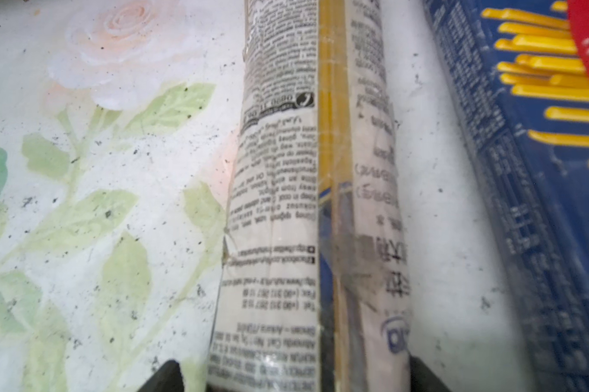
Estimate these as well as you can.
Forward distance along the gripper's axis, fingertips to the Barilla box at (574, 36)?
3.8 centimeters
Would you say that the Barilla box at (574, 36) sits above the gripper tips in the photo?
Yep
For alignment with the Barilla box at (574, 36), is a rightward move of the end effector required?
Yep
